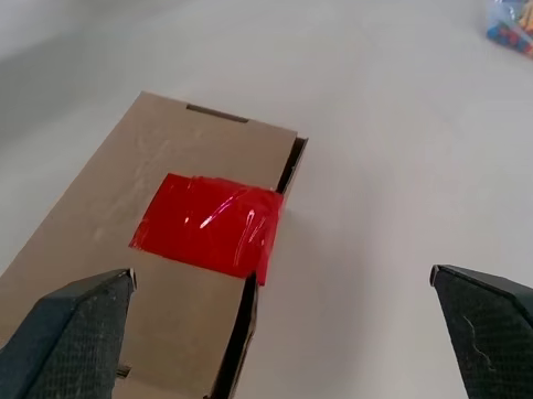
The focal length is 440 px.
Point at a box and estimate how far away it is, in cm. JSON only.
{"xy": [191, 320], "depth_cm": 16.3}
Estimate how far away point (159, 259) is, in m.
0.177
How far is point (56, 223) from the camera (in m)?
0.184
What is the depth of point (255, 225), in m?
0.191
